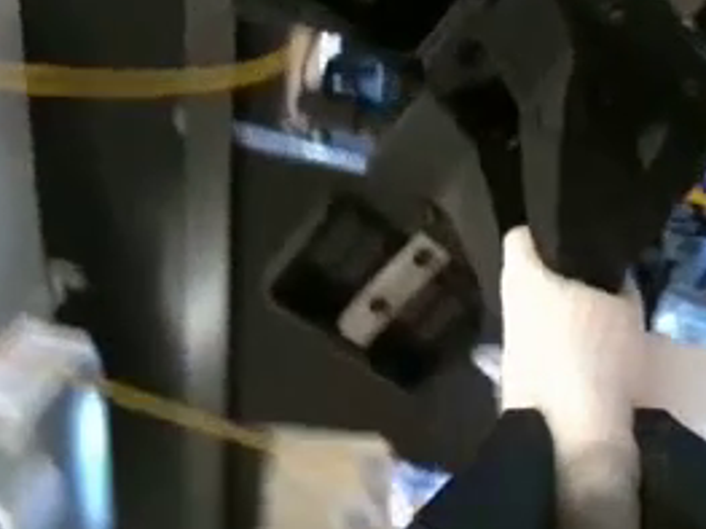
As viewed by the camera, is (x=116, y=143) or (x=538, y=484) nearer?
(x=538, y=484)

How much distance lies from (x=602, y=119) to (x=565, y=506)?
11.4cm

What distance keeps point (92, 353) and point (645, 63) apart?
13.242 feet

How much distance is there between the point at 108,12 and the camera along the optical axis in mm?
3620

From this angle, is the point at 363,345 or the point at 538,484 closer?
the point at 538,484

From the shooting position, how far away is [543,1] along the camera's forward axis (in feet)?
0.631

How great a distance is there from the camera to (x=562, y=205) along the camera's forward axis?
0.158 m

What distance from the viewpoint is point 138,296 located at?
4.107 m

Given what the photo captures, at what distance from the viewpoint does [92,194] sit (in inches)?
155.85

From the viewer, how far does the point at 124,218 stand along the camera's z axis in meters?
3.969

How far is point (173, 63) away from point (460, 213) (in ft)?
11.776

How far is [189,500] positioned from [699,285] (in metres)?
2.754

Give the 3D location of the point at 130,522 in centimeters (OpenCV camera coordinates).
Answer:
(-112.2, 133.6, 467.1)

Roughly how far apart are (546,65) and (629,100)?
0.062 ft

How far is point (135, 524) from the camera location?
183.93 inches

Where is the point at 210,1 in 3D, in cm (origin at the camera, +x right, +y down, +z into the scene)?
(-51.7, -99.6, 349.7)

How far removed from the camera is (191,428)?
4344 millimetres

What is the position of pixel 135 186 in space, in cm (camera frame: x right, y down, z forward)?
(-88.9, -32.2, 389.8)

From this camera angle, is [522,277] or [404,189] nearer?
[522,277]

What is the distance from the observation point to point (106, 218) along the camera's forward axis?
13.092ft

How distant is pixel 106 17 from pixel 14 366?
144.9cm

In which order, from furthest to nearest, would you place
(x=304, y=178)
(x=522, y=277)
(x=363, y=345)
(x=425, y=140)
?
(x=304, y=178) > (x=363, y=345) > (x=425, y=140) > (x=522, y=277)

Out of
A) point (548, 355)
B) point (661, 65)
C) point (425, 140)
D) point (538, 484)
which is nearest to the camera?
point (538, 484)
